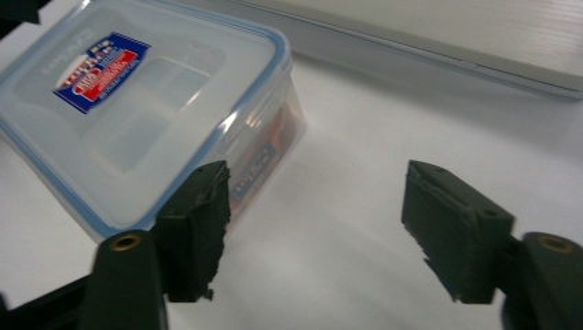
In terms of depth, which comes first from the camera: the surface at column 24, row 215 or the surface at column 477, row 208?
The surface at column 477, row 208, by the look of it.

How do the surface at column 421, row 80 and the box near column 138, row 103 compare, which is closer to the camera?
The closer one is the box near column 138, row 103.

Work out how far the surface at column 66, row 88 is from the camera's viewpoint.
17.0 centimeters.

How much distance lies between the box near column 138, row 103 and the surface at column 477, row 208, point to point?
Somewhere around 15.1 centimeters.

Give the depth of the surface at column 457, row 59 relative to the camera.
The surface at column 457, row 59 sits about 18.7 centimeters away.

Depth to the surface at column 29, row 90, please.
It's roughly 17.8 centimeters from the lens.

how far away is the surface at column 24, row 215 from the surface at column 29, row 90
That's roughly 11.8 centimeters.

How far off is the surface at column 301, row 233 from whoever took this picture?
It's about 17.2 centimeters away.

